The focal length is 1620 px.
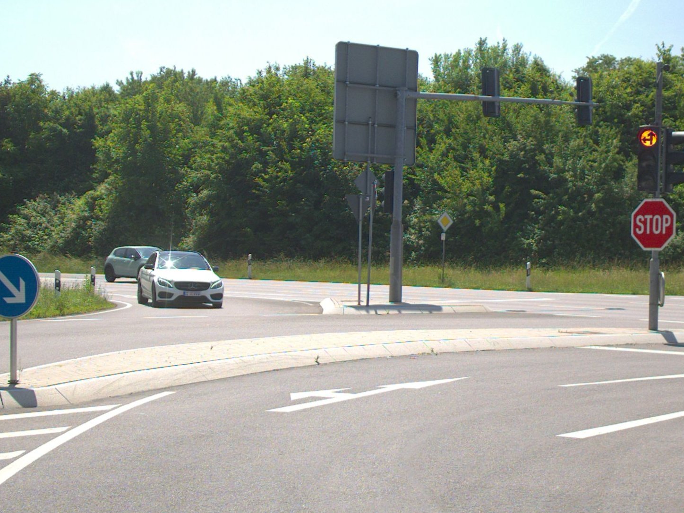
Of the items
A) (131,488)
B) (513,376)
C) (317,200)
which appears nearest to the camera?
(131,488)

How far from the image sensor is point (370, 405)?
1519cm

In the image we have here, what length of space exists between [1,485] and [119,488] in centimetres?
71

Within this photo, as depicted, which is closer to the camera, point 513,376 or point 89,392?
point 89,392

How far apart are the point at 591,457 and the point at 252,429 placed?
2.93m

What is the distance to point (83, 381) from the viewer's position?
15.5 meters

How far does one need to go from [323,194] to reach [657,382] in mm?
60743

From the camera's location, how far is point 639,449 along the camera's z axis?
11.9 meters

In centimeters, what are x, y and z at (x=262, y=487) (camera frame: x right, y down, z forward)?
(-49, 141, 993)

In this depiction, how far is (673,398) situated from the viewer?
1613 cm

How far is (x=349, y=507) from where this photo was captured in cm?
909

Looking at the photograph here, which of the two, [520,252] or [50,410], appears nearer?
[50,410]

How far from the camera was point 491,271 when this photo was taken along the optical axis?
65.0 meters

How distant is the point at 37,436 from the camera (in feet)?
40.5

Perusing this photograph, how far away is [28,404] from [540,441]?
4.96 meters

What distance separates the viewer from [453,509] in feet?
29.7

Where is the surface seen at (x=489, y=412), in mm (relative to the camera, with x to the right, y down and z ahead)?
(1313, 1378, 14401)

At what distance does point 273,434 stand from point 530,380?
640cm

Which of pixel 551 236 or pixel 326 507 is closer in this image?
pixel 326 507

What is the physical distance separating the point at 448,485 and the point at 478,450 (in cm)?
172

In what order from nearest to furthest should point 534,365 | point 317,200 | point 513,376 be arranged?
point 513,376 → point 534,365 → point 317,200

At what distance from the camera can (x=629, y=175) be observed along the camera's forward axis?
3020 inches

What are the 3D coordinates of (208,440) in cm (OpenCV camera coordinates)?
(-101, 137, 1215)
